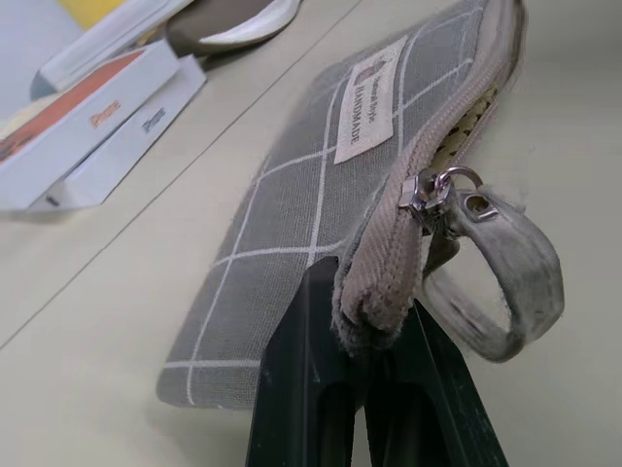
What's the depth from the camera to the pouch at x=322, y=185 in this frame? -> 13.7 centimeters
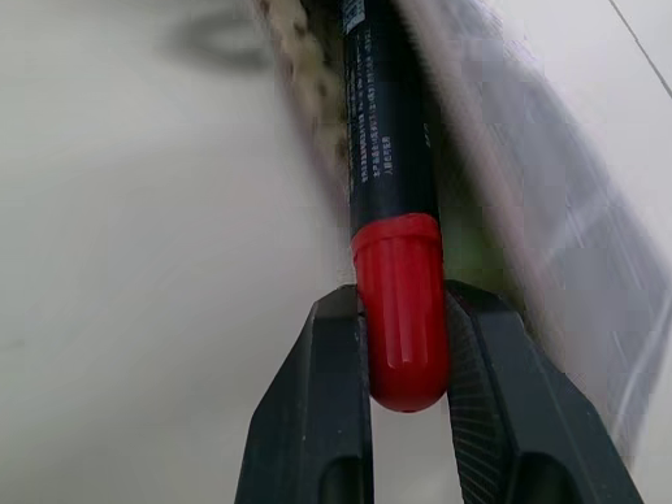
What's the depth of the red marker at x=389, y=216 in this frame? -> 9.5 centimeters
